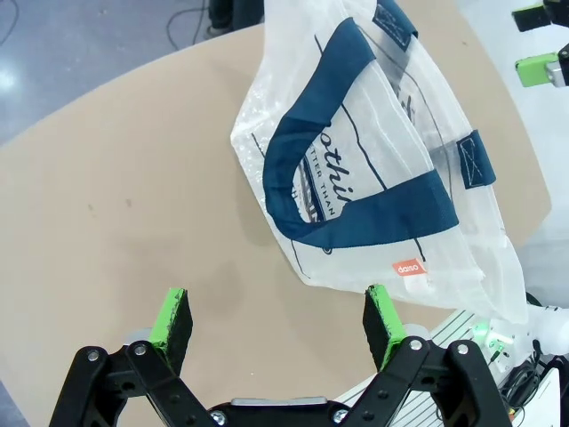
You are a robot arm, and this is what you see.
further back: pixel 340,241 or pixel 506,144: Pixel 506,144
pixel 196,260 or pixel 370,229 farther away: Pixel 196,260
pixel 404,188 distance from viewpoint: 20 centimeters
pixel 464,36 depth (from camera): 58 centimeters
